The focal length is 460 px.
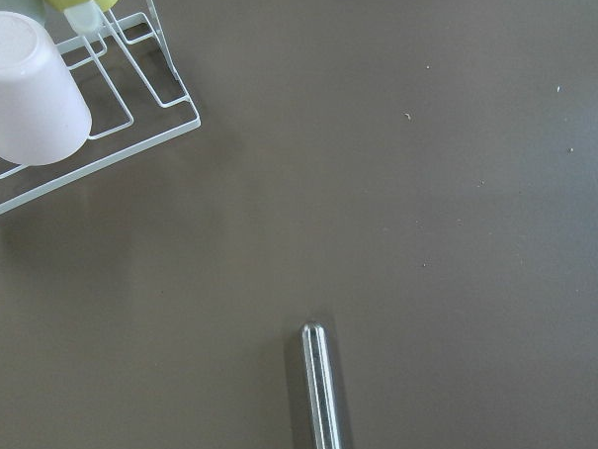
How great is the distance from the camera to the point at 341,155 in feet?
1.51

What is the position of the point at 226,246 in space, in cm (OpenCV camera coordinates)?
(-6.7, 2.1, 42.7)

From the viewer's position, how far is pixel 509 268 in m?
0.44

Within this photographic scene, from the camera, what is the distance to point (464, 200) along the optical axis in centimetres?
45.9

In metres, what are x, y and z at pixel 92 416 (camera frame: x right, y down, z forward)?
(-0.171, 0.160, 0.381)

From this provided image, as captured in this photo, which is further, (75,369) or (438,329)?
(438,329)

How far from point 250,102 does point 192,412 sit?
29.6 cm

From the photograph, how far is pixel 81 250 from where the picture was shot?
41.6cm

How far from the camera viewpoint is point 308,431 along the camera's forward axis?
0.39 meters

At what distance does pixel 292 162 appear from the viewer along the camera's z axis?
1.489 feet

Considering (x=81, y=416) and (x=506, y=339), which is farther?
(x=506, y=339)

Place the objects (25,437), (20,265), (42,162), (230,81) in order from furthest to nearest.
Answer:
(230,81), (20,265), (25,437), (42,162)

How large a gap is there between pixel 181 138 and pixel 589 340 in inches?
17.22

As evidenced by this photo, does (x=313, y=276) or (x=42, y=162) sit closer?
(x=42, y=162)

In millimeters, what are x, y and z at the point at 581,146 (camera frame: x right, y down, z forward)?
(301, -83, 485)

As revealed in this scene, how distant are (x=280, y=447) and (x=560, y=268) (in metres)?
0.32

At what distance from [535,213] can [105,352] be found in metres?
0.43

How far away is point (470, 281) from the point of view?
43.8 cm

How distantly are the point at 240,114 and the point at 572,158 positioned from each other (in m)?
0.35

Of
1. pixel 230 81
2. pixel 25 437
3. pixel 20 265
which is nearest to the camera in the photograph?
pixel 25 437

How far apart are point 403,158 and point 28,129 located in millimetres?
327

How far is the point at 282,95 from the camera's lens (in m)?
0.47

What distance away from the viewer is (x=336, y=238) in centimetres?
43.8
